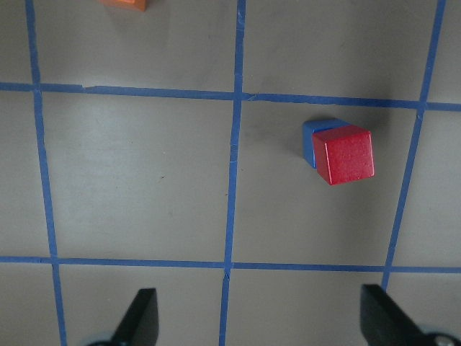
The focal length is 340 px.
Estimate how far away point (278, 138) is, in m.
0.438
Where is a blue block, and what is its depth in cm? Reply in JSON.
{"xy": [311, 127], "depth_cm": 40.0}
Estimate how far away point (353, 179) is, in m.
0.355
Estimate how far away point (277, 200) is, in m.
0.462
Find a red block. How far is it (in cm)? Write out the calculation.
Pixel: (343, 149)
Opposite edges: (315, 159), (371, 150)
Size in the image = sqrt((371 - 315)**2 + (159 - 150)**2) = 57 px
Real size ~ 6.0 cm
Depth = focal length * real size / size in the image = 340 * 6.0 / 57 = 35.8 cm
